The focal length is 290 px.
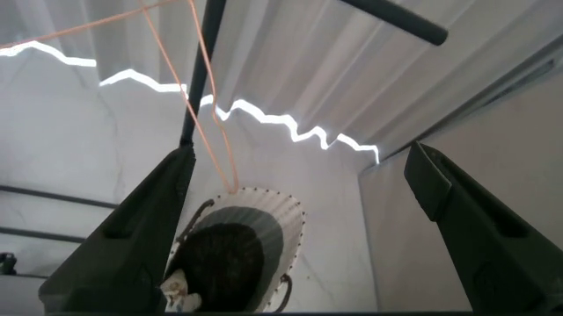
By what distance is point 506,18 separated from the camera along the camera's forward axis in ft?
3.25

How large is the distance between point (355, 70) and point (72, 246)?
1.31 metres

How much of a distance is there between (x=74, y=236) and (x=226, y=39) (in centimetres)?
94.0

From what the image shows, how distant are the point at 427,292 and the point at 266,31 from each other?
123.8 centimetres

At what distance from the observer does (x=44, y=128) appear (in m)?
1.15

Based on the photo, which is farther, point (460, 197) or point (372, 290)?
point (372, 290)

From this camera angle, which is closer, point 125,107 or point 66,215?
point 66,215

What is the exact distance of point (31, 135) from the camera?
1.12m

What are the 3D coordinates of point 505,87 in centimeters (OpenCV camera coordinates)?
(96.5, -30.3, 118.8)

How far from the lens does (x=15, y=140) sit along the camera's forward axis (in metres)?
1.09

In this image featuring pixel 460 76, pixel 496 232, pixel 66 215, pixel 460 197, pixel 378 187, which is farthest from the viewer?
pixel 378 187

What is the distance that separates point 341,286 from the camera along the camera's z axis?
132.5cm

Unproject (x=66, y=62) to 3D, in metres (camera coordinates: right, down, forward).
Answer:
(-0.985, -0.444, 1.300)

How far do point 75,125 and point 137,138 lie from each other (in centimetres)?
24.9

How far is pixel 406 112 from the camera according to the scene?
1.46m

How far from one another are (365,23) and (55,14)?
1199 millimetres

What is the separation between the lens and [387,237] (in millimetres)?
1407

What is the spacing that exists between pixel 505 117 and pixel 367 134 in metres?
0.67

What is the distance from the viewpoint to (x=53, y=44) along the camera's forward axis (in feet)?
4.07

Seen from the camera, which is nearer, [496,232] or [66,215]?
[496,232]

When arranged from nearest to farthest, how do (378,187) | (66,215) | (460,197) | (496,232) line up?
(496,232), (460,197), (66,215), (378,187)

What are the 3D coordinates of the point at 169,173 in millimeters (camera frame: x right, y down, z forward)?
(-66, 9, 171)

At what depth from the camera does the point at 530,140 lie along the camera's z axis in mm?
999
